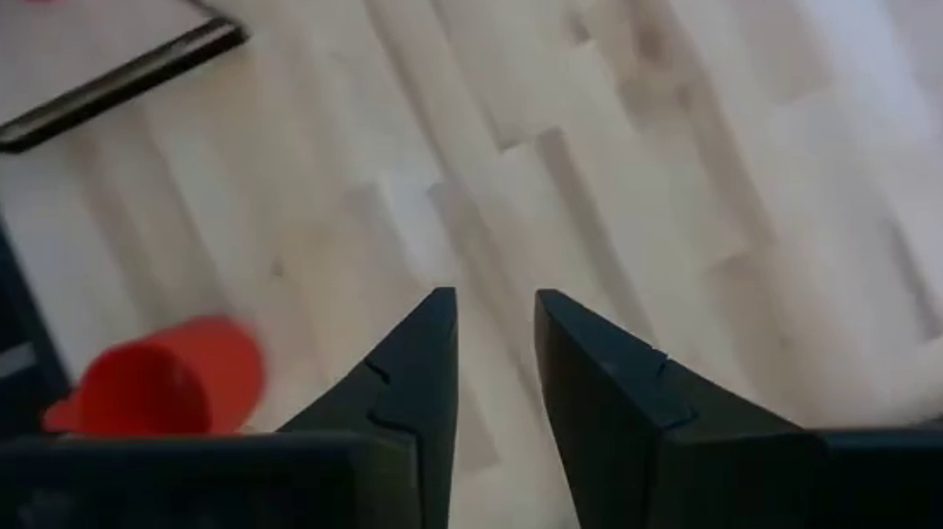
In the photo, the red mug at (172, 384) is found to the left of the gripper.
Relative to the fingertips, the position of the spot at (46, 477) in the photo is lower.
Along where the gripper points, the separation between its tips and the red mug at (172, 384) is 23 centimetres.
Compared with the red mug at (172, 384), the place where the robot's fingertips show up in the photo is higher.
